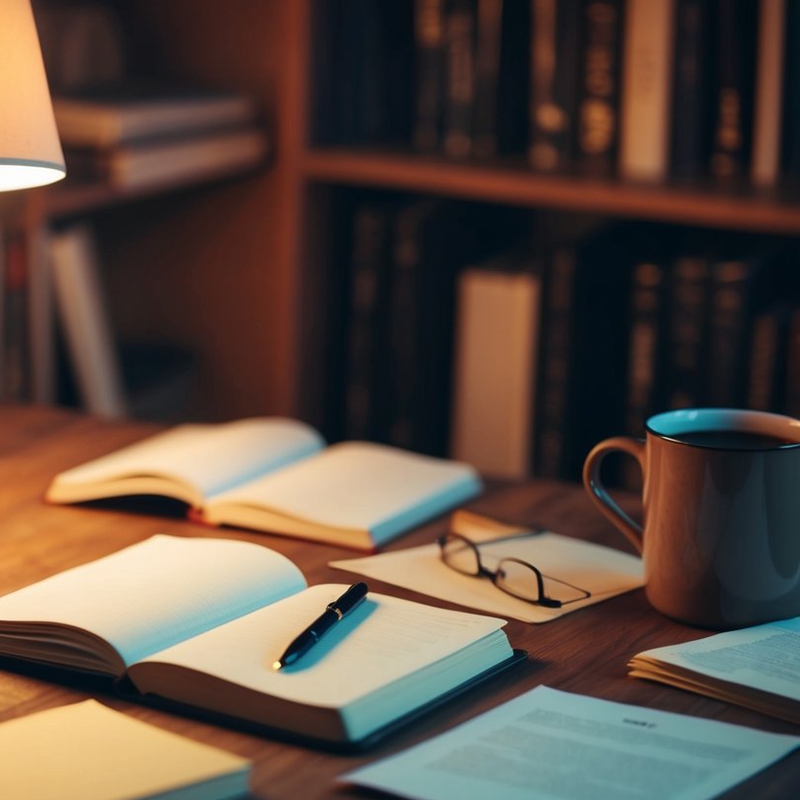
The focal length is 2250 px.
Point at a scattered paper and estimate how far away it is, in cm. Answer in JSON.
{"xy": [490, 597], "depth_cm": 119.6}
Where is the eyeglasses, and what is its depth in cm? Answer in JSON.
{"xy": [508, 571], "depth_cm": 123.1}
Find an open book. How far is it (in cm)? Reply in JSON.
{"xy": [237, 641], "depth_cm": 108.7}
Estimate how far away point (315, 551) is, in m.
1.27
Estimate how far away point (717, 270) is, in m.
1.68
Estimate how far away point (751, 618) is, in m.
1.15
